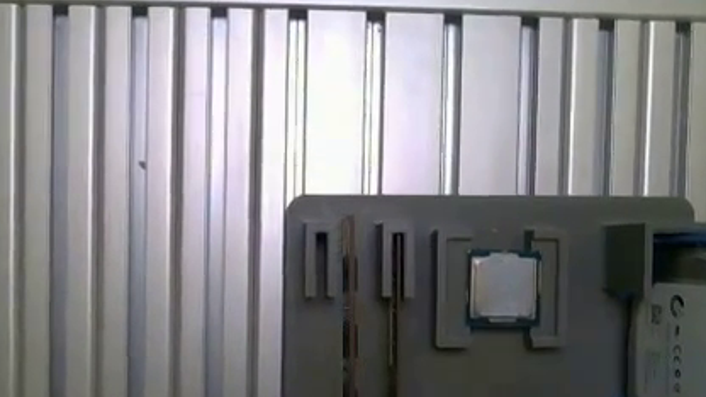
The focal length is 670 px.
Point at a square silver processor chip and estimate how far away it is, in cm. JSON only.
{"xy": [504, 279], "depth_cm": 32.2}
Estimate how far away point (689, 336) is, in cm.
28.4
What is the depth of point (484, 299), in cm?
32.3
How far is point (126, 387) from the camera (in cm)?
33.9
